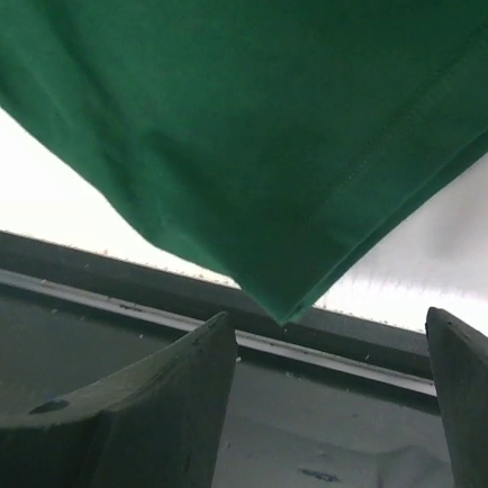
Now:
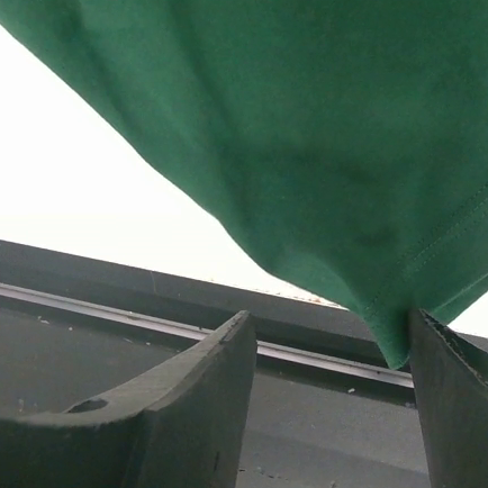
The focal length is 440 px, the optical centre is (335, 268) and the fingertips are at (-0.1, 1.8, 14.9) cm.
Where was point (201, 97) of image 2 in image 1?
[76, 75]
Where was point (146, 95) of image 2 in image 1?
[24, 70]
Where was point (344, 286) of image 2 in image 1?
[220, 257]
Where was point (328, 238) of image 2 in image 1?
[202, 213]
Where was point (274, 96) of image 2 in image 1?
[149, 77]
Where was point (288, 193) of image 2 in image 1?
[164, 171]
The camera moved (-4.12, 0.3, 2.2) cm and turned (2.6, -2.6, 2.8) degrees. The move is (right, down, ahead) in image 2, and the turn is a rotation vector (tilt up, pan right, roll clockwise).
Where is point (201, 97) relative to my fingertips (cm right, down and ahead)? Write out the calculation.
Same point in image 1: (76, 75)
Lens distortion: small
With the camera's turn undone = (76, 75) rotated by (-2.6, 2.6, -2.8) degrees = (98, 115)
Shift in x = 98 - 201 = -103 px
Pixels from centre = 98 - 335 = -237 px
Depth = (focal length × move right - pixels from centre × move ahead) / shift = (440 × (-4.12) - (-237) × 2.2) / (-103) = (-1812.8 - (-521.4)) / (-103) = -1291.4 / (-103) = 12.5 cm
Right of the camera = (x - centre x) × depth / focal length = (201 - 335) × 12.5 / 440 = -3.8 cm
Down from the camera = (y - centre y) × depth / focal length = (97 - 268) × 12.5 / 440 = -4.9 cm
Offset = (right, down, depth) - fingertips = (-3.8, -4.9, 12.5) - (-0.1, 1.8, 14.9) = (-3.7, -6.7, -2.4) cm
Between the fingers? no
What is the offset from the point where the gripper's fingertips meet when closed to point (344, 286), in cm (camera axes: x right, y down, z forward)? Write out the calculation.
Same point in image 1: (220, 257)
Lens distortion: small
With the camera's turn undone = (220, 257) rotated by (-2.6, 2.6, -2.8) degrees = (241, 282)
Shift in x = 241 - 344 = -103 px
Pixels from centre = 241 - 335 = -94 px
Depth = (focal length × move right - pixels from centre × move ahead) / shift = (440 × (-4.12) - (-94) × 2.2) / (-103) = (-1812.8 - (-206.8)) / (-103) = -1606 / (-103) = 15.6 cm
Right of the camera = (x - centre x) × depth / focal length = (344 - 335) × 15.6 / 440 = 0.3 cm
Down from the camera = (y - centre y) × depth / focal length = (286 - 268) × 15.6 / 440 = 0.6 cm
Offset = (right, down, depth) - fingertips = (0.3, 0.6, 15.6) - (-0.1, 1.8, 14.9) = (0.4, -1.2, 0.7) cm
Between the fingers? maybe
